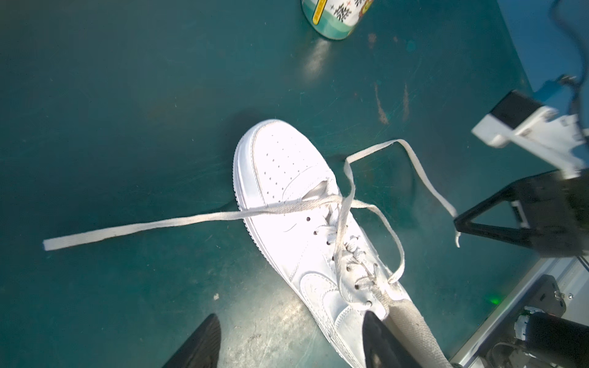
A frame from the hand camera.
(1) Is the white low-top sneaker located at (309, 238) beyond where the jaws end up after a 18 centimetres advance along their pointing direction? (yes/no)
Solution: No
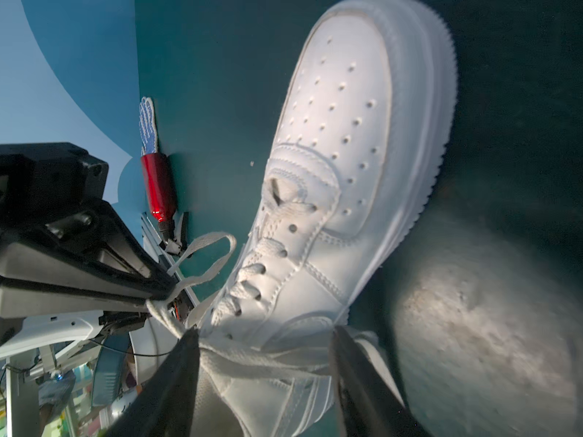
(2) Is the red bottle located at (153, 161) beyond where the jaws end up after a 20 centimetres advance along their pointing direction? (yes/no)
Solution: Yes
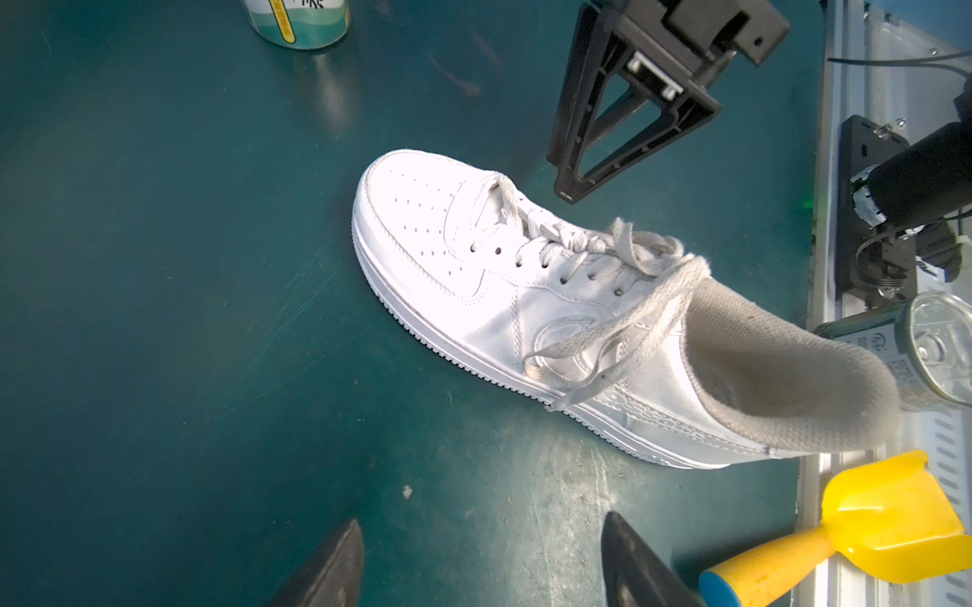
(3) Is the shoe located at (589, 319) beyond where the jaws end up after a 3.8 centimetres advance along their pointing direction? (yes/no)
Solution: Yes
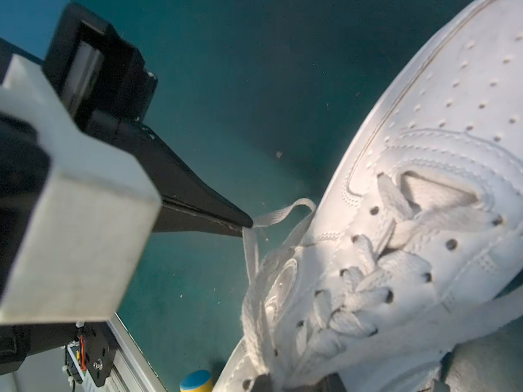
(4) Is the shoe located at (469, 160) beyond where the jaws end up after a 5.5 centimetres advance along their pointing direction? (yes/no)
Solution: No
